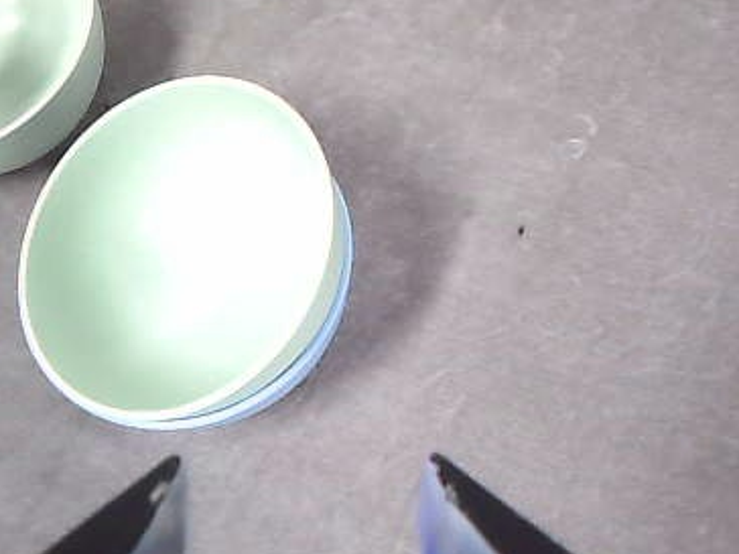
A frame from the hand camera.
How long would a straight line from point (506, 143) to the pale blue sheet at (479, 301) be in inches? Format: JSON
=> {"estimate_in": null}
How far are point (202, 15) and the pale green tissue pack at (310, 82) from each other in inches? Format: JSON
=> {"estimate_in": null}
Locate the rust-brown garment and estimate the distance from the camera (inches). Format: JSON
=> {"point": null, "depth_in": null}
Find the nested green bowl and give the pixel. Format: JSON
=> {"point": [179, 246]}
